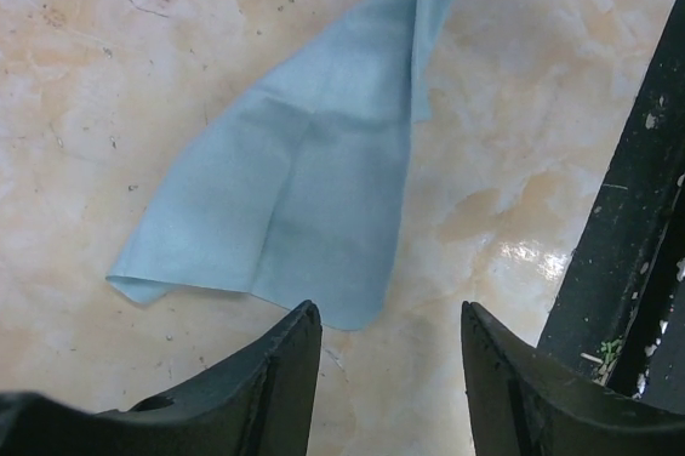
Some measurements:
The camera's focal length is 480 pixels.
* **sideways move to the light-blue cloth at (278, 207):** Left 4.1 cm
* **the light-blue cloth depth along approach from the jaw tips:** 4.0 cm
